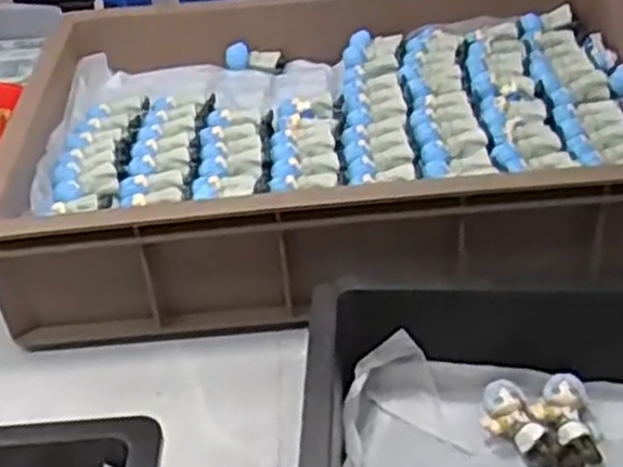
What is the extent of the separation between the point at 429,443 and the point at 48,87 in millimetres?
460

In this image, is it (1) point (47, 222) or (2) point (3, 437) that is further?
(1) point (47, 222)

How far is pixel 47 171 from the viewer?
0.73m

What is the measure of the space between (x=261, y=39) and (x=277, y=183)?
250 millimetres

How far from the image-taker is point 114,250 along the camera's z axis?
61.1 centimetres

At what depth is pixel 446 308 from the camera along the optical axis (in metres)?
0.57

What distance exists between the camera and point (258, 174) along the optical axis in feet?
2.26

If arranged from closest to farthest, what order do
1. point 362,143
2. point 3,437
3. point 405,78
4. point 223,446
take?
point 3,437 → point 223,446 → point 362,143 → point 405,78

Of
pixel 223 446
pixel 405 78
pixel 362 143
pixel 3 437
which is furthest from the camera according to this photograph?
pixel 405 78

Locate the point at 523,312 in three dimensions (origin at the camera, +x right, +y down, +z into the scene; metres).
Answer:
(0.163, 0.061, 0.656)

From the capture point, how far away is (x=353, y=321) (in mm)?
556

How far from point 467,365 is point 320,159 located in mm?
226

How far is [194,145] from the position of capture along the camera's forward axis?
74.1cm

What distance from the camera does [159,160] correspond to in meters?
0.73

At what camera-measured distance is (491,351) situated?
0.60 m

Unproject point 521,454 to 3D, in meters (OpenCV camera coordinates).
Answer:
(0.132, 0.138, 0.537)

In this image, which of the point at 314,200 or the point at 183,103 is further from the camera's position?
the point at 183,103

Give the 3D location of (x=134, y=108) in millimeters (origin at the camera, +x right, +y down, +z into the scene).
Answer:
(-164, -116, 793)

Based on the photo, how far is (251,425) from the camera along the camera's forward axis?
596mm

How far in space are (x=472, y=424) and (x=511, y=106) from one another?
12.12 inches

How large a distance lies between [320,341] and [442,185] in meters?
0.20

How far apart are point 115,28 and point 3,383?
411 mm
